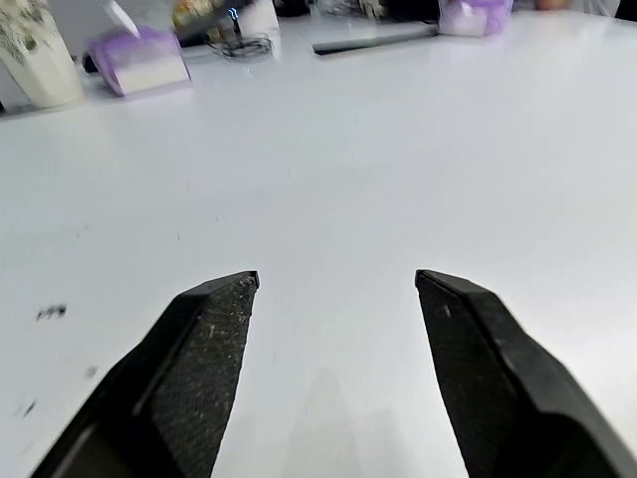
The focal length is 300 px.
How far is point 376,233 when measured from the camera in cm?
20.4

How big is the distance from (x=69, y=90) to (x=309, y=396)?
48.5 centimetres

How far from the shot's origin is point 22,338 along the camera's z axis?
0.154 metres

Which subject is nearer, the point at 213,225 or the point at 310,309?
the point at 310,309

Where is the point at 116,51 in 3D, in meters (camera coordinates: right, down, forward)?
(-0.278, -0.273, 0.396)

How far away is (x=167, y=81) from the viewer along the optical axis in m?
0.445

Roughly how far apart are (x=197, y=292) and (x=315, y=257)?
0.117 m

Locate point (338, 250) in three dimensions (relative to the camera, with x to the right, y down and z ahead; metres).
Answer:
(0.007, -0.005, 0.193)

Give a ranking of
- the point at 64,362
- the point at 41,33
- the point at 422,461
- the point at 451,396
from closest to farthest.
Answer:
1. the point at 451,396
2. the point at 422,461
3. the point at 64,362
4. the point at 41,33

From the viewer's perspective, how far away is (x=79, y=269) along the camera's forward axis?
0.627 ft

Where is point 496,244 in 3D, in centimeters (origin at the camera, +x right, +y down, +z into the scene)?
(10.6, -0.9, 19.0)

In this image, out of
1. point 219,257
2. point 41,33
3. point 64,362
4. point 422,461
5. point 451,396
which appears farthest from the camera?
point 41,33

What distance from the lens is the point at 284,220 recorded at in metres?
0.220

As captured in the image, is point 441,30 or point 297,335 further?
point 441,30

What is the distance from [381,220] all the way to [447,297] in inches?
5.59

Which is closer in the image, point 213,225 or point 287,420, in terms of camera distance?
point 287,420

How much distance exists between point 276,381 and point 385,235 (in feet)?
0.381

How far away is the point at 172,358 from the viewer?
5.7cm

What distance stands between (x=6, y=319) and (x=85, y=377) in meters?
0.075

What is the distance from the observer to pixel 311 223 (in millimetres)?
215

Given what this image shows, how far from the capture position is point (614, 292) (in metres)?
0.156

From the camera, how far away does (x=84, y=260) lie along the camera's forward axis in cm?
19.8

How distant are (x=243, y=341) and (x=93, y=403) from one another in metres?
0.043
